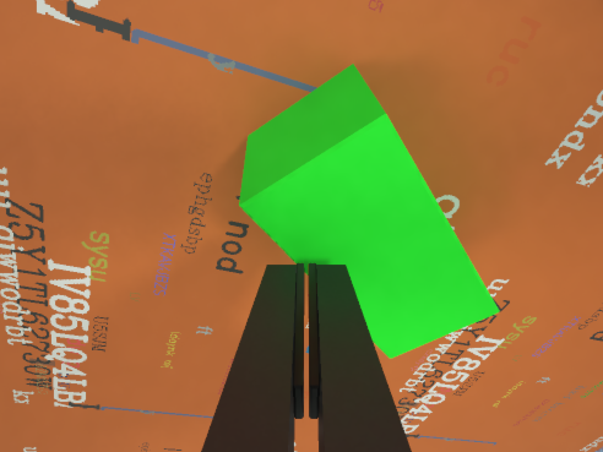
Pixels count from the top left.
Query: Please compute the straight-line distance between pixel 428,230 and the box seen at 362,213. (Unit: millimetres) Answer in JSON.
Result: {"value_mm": 19}
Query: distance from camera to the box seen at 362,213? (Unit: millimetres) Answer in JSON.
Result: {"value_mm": 91}
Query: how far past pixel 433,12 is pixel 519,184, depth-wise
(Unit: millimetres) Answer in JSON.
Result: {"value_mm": 38}
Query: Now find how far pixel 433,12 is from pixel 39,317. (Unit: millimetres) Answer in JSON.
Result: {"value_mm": 190}
